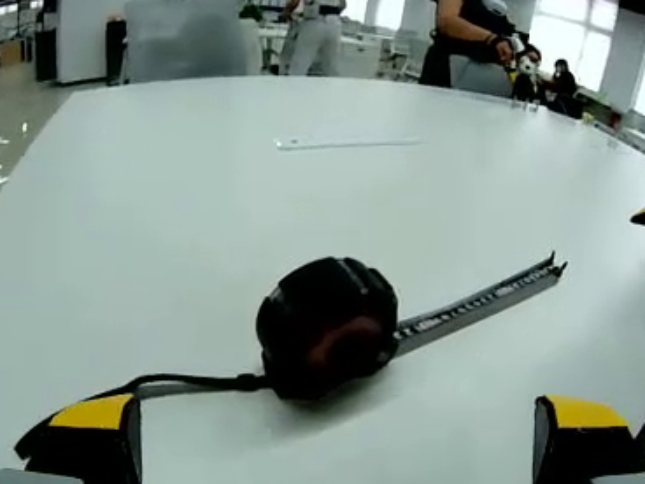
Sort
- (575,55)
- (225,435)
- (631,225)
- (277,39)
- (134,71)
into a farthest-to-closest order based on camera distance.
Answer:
(575,55)
(277,39)
(134,71)
(631,225)
(225,435)

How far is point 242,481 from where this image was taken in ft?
0.578

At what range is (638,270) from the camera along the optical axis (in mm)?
402

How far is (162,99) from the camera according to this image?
78.4cm

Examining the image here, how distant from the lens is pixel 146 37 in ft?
3.178

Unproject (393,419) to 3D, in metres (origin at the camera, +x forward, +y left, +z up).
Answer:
(0.221, -0.045, -0.118)

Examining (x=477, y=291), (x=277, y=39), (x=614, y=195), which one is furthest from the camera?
(x=277, y=39)

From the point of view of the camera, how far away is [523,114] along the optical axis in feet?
4.099

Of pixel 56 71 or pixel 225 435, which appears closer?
pixel 225 435

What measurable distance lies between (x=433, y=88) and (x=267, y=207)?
3.823 feet

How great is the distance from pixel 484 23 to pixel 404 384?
5.618 ft

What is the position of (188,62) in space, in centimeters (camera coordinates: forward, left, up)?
(106.9, 45.5, 58.7)

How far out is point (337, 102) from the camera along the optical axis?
34.59 inches

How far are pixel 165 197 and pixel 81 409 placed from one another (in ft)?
1.219

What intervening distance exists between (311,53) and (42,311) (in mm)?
2652

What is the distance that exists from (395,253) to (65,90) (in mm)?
4818

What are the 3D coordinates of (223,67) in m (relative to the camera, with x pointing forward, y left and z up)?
(1.135, 0.348, 0.589)

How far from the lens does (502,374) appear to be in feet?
0.837

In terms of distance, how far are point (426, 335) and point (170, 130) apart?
0.554 metres

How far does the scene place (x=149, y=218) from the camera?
0.377 metres

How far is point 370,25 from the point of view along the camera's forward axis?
18.228ft

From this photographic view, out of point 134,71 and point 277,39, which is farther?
point 277,39
